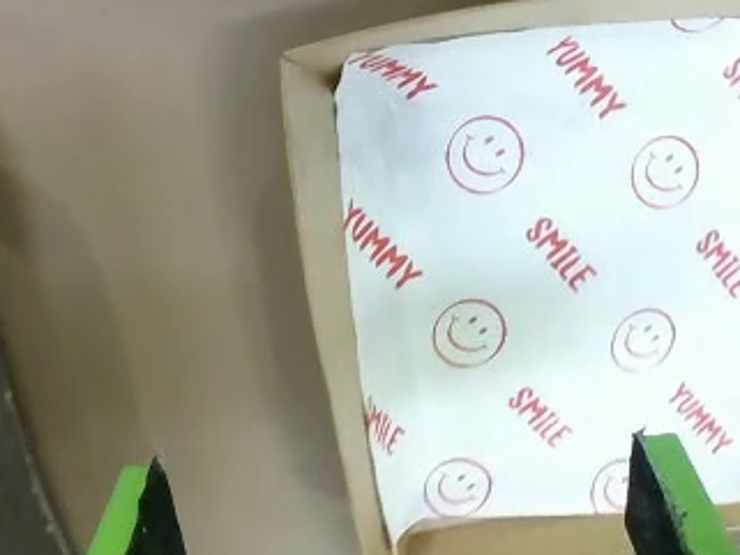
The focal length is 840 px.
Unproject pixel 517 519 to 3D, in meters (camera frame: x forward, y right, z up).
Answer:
(0.219, 0.039, -0.066)

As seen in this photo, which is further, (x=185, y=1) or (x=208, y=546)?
(x=208, y=546)

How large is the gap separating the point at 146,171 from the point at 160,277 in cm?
2.6

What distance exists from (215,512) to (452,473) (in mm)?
64

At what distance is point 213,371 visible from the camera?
203 mm

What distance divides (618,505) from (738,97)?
11.4 cm

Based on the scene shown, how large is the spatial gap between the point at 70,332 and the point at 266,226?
56 millimetres

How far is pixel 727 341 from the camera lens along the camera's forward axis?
0.205 metres

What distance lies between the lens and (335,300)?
189 millimetres

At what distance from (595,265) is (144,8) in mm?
122

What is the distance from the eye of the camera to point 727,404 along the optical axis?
20.8 cm

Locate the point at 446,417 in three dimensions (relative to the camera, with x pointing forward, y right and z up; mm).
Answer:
(208, 19, -36)

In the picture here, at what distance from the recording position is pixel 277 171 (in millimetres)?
188

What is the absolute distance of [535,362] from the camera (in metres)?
0.205

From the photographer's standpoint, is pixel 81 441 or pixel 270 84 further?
pixel 81 441

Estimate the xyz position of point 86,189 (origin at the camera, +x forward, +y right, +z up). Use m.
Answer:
(0.186, -0.066, 0.019)

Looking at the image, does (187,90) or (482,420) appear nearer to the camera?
(187,90)

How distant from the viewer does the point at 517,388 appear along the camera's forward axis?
207 millimetres

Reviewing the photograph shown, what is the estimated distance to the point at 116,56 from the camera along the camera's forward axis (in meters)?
0.176

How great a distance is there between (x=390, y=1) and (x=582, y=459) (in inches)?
4.99

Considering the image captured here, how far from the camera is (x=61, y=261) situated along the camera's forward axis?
191 mm
